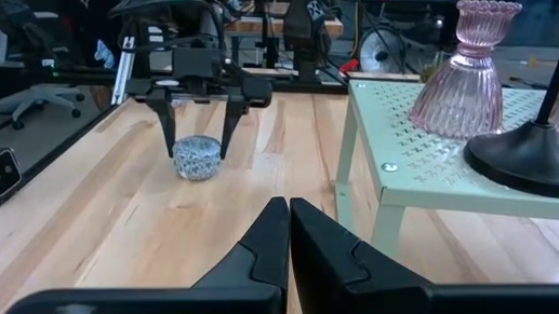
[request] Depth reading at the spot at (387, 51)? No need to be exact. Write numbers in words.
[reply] three hundred forty-five centimetres
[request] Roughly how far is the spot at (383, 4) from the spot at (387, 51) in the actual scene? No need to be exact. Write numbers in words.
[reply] forty-seven centimetres
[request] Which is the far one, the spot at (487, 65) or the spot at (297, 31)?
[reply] the spot at (297, 31)
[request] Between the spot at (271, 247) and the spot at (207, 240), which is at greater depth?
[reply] the spot at (207, 240)
